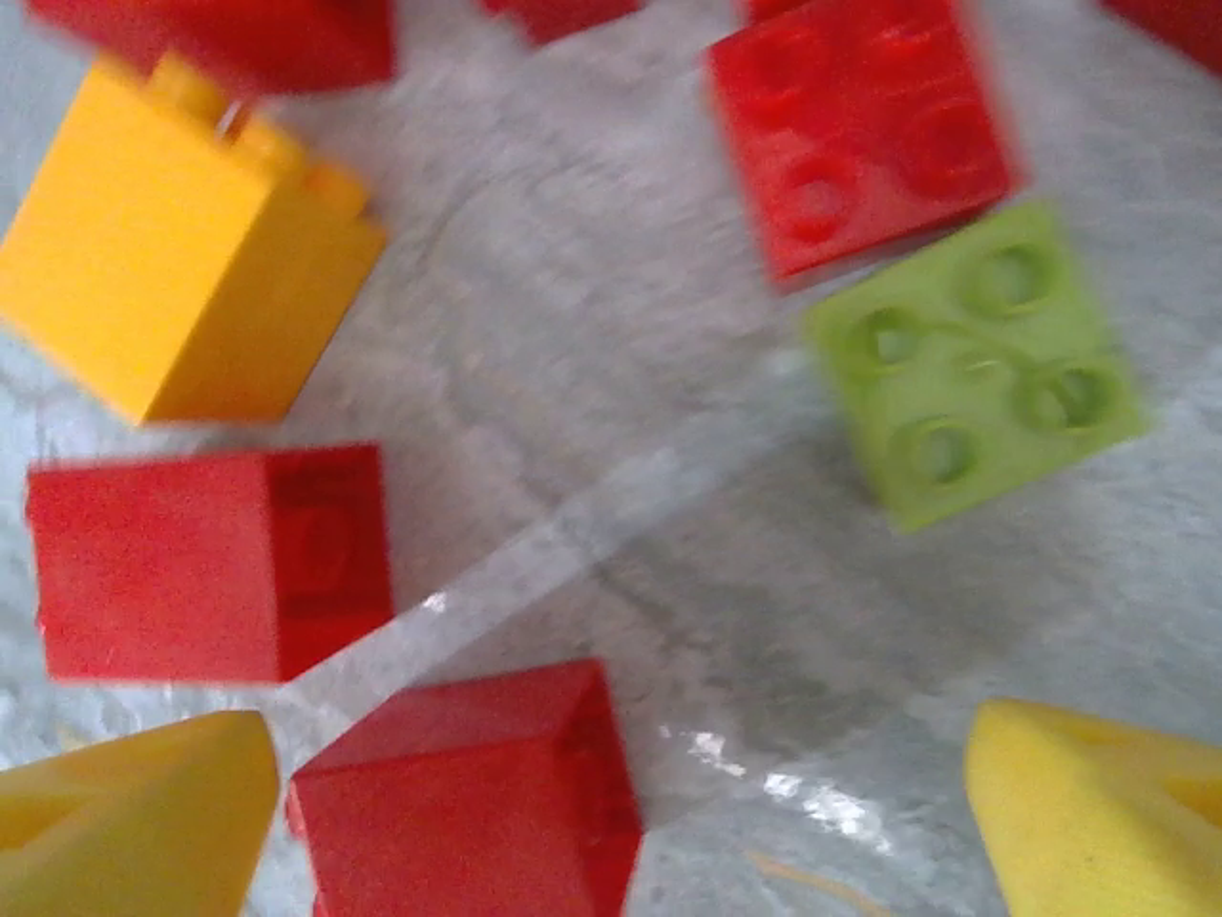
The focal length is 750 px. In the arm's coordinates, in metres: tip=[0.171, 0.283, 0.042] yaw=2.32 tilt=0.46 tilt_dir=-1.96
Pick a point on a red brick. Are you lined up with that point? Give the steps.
Red brick: pixel (459, 793)
Going straight down, the gripper lands at: (657, 672)
Error right in the picture ~ -0.021 m
Error up in the picture ~ -0.006 m
Picture right, in the arm's axes = (cos(yaw), sin(yaw)) = (cos(2.32), sin(2.32)) = (-0.681, 0.732)
Picture up, in the arm's axes = (-sin(yaw), cos(yaw)) = (-0.732, -0.681)
Move = error right * picture right + error up * picture up = -0.021 * (-0.681, 0.732) + (-0.006) * (-0.732, -0.681) = (0.019, -0.011) m
New position = tip + move = (0.171, 0.283) + (0.019, -0.011) = (0.190, 0.272) m
Distance to move = sqrt(0.019**2 + (-0.011)**2) = 0.022 m
Lined up (within 0.02 m)? 0.022 >= 0.02, so no
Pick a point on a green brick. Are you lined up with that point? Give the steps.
Green brick: pixel (974, 363)
Going straight down, the gripper lands at: (657, 672)
Error right in the picture ~ 0.044 m
Error up in the picture ~ 0.047 m
Picture right, in the arm's axes = (cos(yaw), sin(yaw)) = (cos(2.32), sin(2.32)) = (-0.681, 0.732)
Picture up, in the arm's axes = (-sin(yaw), cos(yaw)) = (-0.732, -0.681)
Move = error right * picture right + error up * picture up = 0.044 * (-0.681, 0.732) + 0.047 * (-0.732, -0.681) = (-0.064, 0.000) m
New position = tip + move = (0.171, 0.283) + (-0.064, 0.000) = (0.107, 0.283) m
Distance to move = sqrt((-0.064)**2 + 0.000**2) = 0.064 m
Lined up (within 0.02 m)? 0.064 >= 0.02, so no
